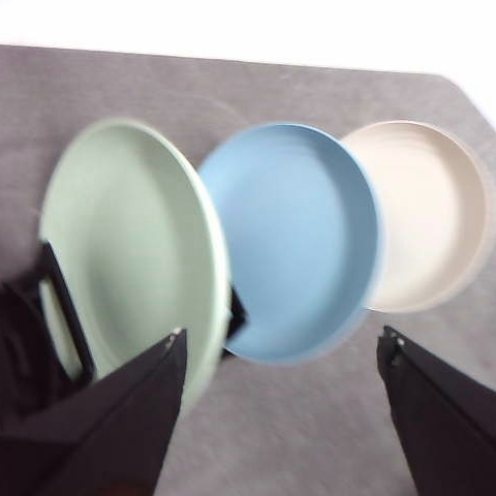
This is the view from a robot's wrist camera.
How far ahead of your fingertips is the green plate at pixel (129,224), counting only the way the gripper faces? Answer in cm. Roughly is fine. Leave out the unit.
21
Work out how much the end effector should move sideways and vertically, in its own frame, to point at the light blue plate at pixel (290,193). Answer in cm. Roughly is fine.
right 1, down 3
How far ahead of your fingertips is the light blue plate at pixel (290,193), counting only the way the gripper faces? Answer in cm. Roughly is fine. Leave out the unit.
29
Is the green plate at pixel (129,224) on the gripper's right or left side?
left
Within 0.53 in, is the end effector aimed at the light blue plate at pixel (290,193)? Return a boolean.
false
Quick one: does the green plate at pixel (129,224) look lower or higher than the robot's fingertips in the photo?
higher
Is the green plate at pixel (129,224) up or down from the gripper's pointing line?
down
